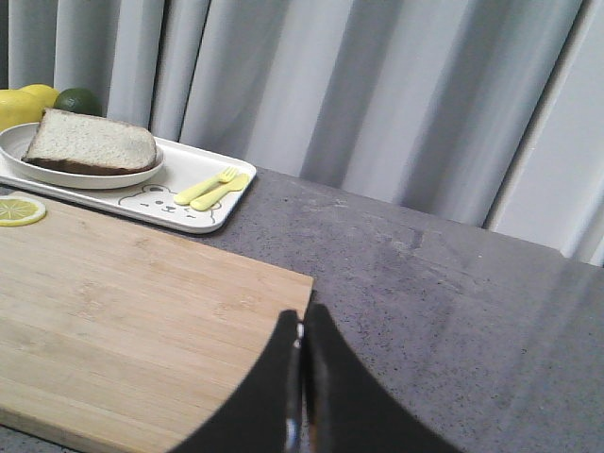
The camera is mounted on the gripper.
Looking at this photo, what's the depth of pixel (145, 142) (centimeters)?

60 centimeters

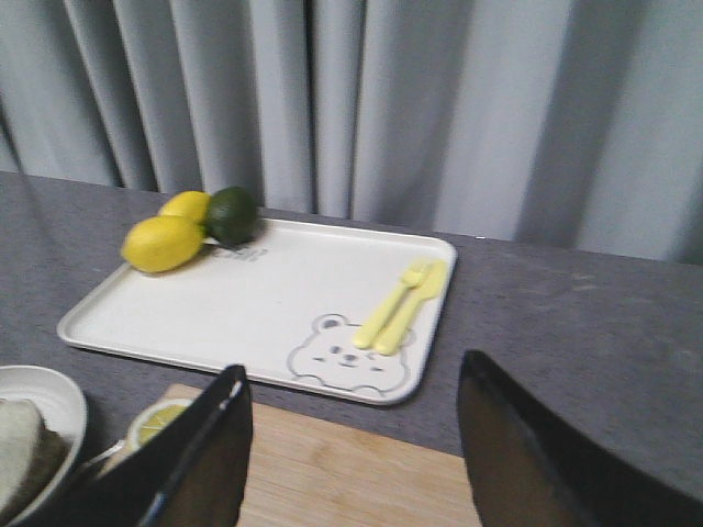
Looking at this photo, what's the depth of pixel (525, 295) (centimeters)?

58 centimeters

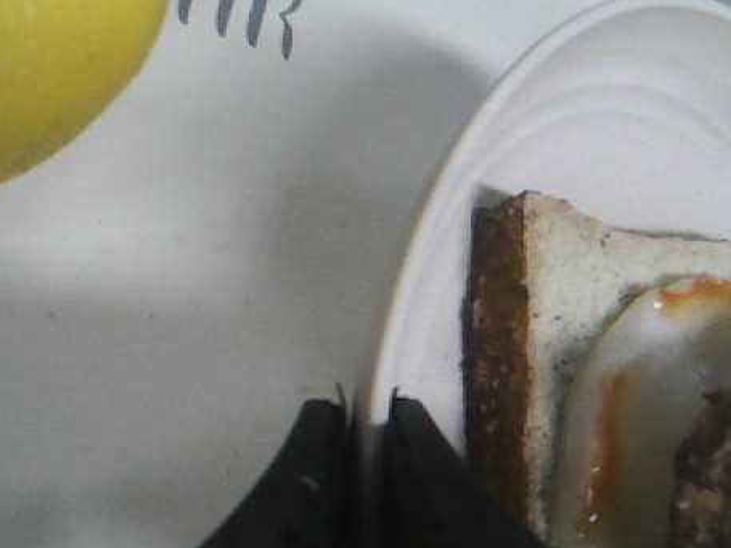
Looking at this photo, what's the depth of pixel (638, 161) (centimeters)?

19 centimeters

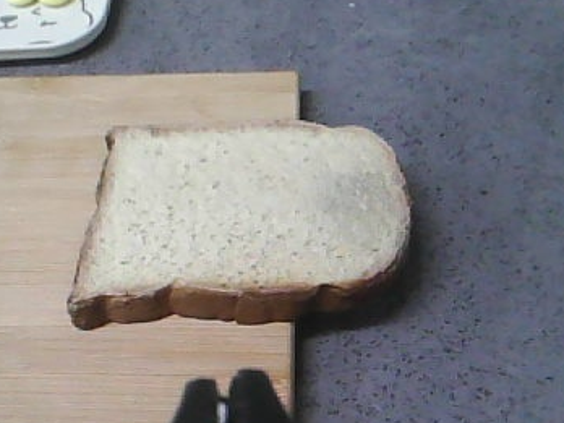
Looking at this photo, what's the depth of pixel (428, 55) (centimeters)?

47 centimeters

